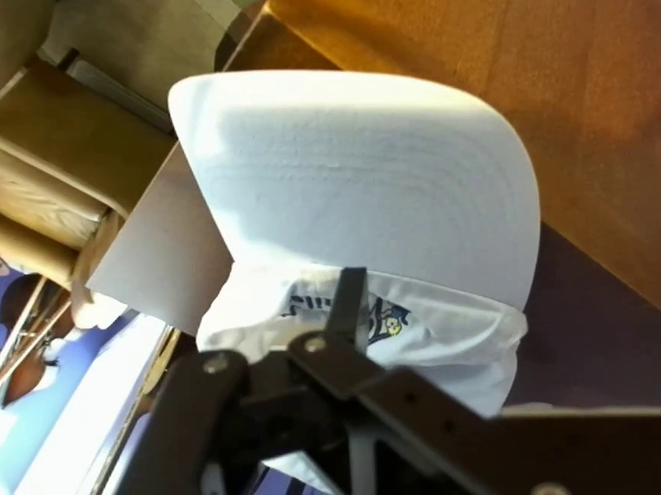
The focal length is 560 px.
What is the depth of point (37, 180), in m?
2.250
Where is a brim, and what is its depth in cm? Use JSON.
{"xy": [363, 171], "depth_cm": 18.5}
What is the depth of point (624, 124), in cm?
29.3
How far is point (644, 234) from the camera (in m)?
0.268
